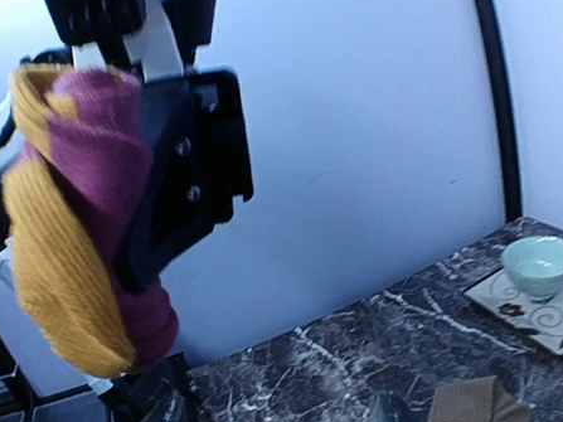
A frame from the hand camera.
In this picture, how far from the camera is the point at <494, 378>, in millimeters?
440 millimeters

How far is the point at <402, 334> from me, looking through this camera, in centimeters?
59.9 centimeters

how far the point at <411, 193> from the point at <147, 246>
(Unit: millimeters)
673 millimeters

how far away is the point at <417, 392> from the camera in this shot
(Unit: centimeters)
48.7 centimeters

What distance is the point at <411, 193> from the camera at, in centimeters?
75.3 centimeters

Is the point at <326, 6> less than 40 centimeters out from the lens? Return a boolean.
false

